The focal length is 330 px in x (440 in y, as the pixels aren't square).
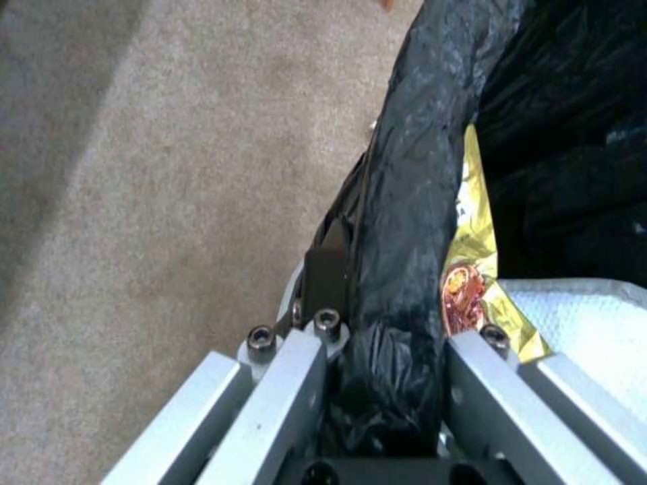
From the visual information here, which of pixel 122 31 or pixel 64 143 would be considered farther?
pixel 122 31

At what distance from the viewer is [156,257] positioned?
456mm

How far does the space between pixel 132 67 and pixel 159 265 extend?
0.849 ft

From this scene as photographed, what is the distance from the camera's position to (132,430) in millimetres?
394

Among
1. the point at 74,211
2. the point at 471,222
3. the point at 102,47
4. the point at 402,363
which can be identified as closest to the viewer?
the point at 402,363

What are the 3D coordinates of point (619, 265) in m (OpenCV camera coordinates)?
(0.180, 0.011, 0.199)

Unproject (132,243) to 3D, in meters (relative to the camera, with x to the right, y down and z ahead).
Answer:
(-0.264, 0.002, 0.452)

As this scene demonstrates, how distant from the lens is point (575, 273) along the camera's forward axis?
0.214 metres

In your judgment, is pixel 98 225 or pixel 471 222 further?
pixel 98 225

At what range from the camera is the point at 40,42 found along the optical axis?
0.494m

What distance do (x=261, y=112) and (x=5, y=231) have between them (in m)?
0.371

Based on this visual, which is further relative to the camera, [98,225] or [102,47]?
[102,47]

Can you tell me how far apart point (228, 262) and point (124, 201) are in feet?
0.519

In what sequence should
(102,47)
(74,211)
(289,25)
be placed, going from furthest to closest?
1. (289,25)
2. (102,47)
3. (74,211)

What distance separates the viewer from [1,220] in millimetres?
414

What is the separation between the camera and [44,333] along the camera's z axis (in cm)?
39.5

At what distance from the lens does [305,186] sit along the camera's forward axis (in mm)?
557

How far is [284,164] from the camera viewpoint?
558 mm

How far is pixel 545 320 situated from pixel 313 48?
1.862 ft

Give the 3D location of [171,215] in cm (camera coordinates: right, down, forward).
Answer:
(-22.1, -2.9, 47.9)

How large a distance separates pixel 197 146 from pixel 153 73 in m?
0.122

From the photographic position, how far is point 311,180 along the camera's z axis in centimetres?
56.3

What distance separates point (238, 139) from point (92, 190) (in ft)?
0.709
